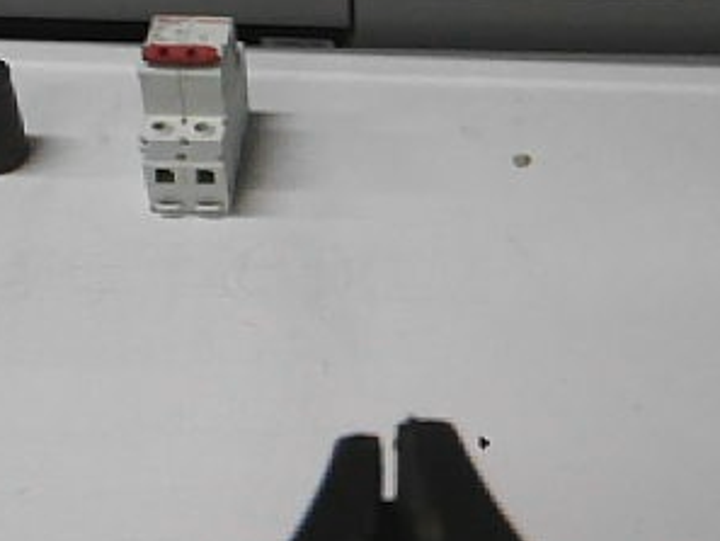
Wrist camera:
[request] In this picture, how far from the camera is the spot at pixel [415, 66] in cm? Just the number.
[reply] 60.7
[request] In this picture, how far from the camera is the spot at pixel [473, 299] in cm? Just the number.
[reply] 48.4
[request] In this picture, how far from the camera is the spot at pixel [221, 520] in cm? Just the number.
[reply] 40.8
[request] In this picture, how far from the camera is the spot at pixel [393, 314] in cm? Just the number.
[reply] 47.8
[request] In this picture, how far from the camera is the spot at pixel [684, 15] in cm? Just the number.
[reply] 60.5
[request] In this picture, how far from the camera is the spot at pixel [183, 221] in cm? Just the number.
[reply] 52.0
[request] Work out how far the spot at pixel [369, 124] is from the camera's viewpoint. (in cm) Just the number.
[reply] 57.1
